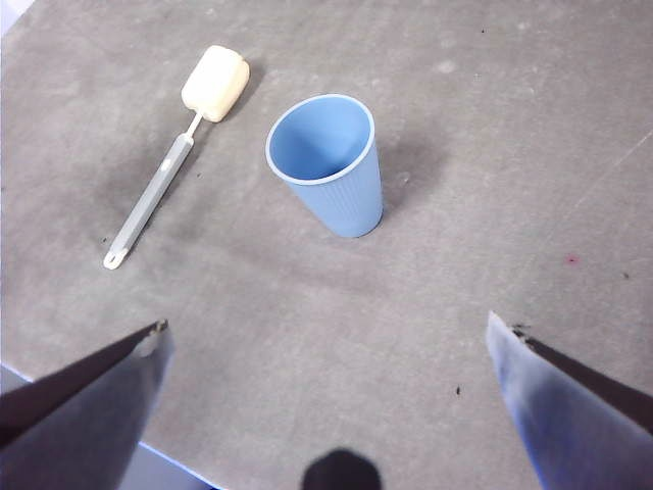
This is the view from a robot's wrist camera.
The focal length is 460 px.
Operator: from the fingertips to the grey handle, what's the x, y, z offset in centimetres? axes are x right, y up, z backward.
Robot: (-16.7, 13.3, -37.1)
Operator: How would the fingertips need to move, in centimetres along the camera axes x right, y up, z backward, to reach the cup? Give x, y, z.
Robot: (-1.2, 10.7, -25.5)
